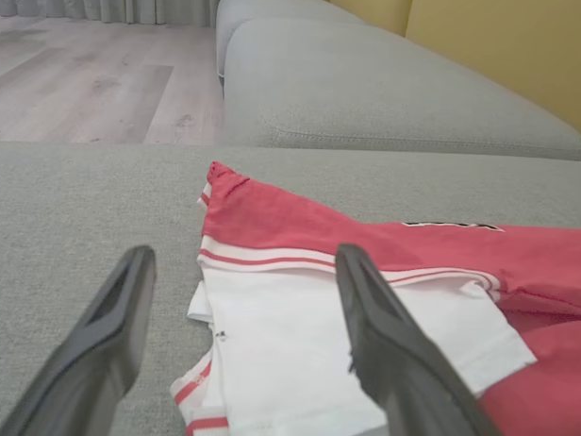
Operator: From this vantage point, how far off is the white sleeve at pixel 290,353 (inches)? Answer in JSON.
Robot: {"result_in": 8.1}
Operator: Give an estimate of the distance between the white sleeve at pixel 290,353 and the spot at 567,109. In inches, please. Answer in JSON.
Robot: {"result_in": 34.5}
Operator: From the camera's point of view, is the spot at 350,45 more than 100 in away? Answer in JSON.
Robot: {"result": false}
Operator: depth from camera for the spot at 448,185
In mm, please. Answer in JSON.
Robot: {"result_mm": 414}
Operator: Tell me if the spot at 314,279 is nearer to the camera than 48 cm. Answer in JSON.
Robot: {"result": true}
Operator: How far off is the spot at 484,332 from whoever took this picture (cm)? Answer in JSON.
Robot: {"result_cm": 20.5}
